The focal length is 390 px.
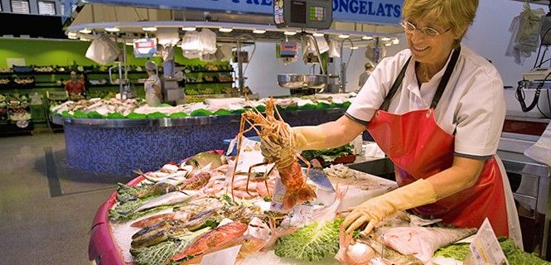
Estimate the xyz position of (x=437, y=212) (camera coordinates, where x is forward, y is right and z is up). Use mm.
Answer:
(1781, 734, -363)

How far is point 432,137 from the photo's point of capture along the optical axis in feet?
5.35

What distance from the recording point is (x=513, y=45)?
6457 mm

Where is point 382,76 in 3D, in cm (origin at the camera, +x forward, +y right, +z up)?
(191, 52, 27)

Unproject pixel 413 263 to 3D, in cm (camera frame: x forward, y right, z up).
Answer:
(128, 45, -43)

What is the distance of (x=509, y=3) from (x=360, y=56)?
5.47m

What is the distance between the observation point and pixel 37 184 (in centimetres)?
667

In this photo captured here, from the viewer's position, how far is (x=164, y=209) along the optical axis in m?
1.97

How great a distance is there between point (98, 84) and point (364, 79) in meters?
9.57

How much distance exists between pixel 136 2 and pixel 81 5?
1452 mm

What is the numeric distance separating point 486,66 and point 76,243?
4247mm

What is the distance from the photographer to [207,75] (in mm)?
16672

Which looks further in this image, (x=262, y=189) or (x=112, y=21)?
(x=112, y=21)

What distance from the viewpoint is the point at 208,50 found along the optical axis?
7156mm

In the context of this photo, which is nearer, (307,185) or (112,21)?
(307,185)

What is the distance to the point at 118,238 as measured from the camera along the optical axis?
1.68 m

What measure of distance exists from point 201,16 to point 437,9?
252 inches

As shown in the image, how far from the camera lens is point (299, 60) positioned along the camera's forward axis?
17.0 metres

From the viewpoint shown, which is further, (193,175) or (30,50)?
(30,50)

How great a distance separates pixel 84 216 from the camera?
503cm

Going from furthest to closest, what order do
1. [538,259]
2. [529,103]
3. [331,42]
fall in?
1. [331,42]
2. [529,103]
3. [538,259]

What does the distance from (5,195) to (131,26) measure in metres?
3.30

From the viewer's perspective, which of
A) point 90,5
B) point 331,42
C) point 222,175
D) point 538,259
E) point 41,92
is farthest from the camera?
point 41,92
